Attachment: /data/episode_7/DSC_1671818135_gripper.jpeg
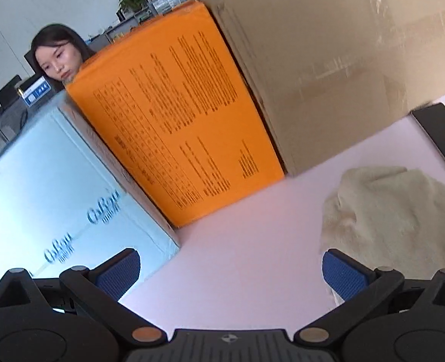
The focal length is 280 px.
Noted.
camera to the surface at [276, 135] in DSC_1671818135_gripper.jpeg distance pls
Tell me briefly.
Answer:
Estimated at 35.8 centimetres.
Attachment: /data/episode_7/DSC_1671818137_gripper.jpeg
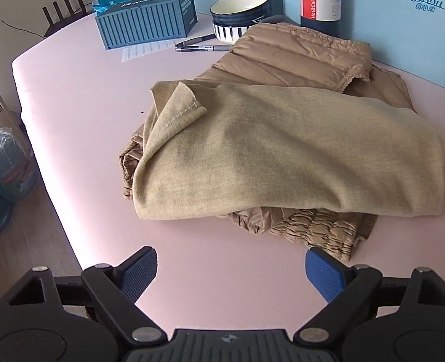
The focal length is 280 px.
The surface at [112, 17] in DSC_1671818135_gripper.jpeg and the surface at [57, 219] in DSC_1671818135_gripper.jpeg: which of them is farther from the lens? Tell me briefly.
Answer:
The more distant is the surface at [112, 17] in DSC_1671818135_gripper.jpeg.
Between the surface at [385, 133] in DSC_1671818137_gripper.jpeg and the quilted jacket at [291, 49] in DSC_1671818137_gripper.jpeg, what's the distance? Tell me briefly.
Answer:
I'd say 18.4 centimetres.
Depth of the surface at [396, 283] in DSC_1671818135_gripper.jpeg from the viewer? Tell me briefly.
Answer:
It's 7.8 centimetres away.
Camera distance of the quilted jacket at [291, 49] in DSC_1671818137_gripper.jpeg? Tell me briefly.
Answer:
I'd say 35.0 centimetres.
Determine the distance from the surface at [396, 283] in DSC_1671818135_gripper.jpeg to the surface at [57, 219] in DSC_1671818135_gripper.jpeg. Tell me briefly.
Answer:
I'd say 32.5 centimetres.
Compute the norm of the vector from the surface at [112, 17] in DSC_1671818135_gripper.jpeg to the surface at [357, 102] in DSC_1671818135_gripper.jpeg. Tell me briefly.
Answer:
The distance is about 372.9 centimetres.
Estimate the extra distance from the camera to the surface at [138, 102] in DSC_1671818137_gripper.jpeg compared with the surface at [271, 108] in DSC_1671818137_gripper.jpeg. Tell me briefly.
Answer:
14.3 centimetres, approximately.
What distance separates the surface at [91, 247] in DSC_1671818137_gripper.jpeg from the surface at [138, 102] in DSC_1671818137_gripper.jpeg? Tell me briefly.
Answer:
24.4 centimetres
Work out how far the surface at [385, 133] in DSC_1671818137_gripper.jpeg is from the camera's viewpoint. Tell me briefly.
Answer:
Somewhere near 23.8 centimetres.
